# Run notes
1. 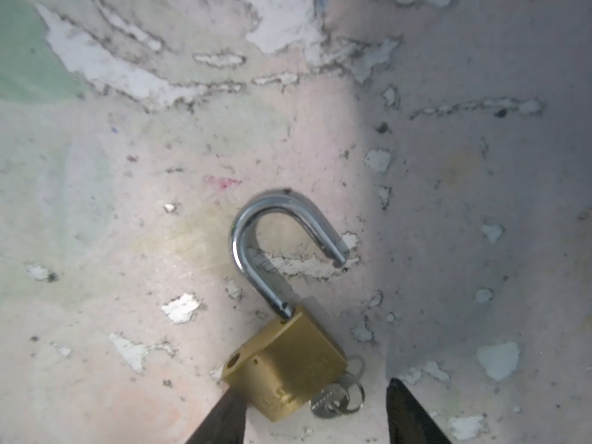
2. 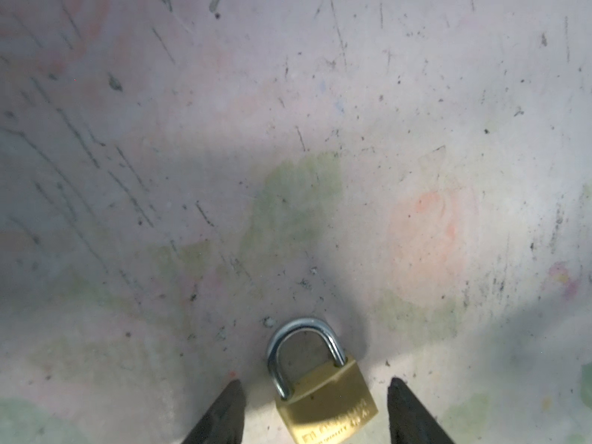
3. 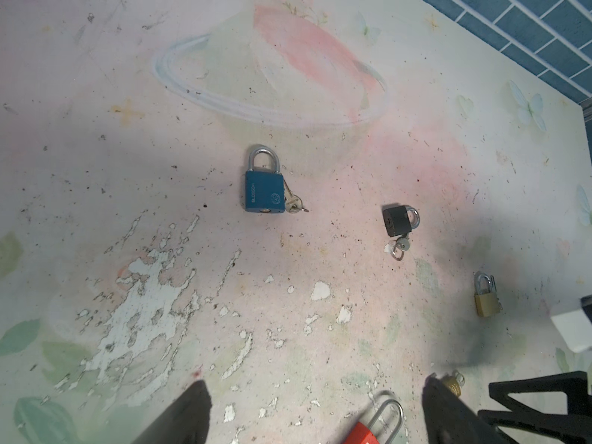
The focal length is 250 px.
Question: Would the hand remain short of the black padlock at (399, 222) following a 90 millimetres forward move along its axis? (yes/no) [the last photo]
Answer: yes

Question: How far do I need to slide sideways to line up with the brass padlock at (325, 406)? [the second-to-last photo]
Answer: Approximately 6 millimetres right.

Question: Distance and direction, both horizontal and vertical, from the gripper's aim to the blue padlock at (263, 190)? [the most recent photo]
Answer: Move the gripper 45 millimetres left and 24 millimetres up.

